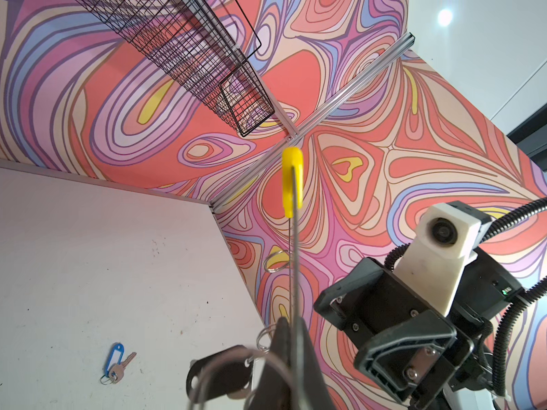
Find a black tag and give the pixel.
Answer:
(221, 372)

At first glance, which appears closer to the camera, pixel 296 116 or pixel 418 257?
pixel 418 257

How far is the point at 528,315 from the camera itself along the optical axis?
570mm

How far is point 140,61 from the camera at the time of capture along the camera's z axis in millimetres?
471

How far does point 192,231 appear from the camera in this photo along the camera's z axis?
783 millimetres

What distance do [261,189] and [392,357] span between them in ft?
2.676

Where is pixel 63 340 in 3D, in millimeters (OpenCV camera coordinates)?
(-327, 198, 386)

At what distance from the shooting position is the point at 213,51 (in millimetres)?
504

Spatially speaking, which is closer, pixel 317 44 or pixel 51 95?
pixel 51 95

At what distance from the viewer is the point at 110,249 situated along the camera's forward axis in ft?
1.744

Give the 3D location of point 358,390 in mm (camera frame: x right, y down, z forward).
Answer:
(273, 550, 720)

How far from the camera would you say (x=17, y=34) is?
365 millimetres

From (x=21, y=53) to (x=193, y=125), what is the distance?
323mm

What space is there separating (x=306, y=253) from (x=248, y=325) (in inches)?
11.62

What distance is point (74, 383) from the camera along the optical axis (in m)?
0.368

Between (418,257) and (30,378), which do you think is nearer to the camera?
(418,257)

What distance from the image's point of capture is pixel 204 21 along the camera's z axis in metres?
0.447

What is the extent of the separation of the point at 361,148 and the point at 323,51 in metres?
0.319
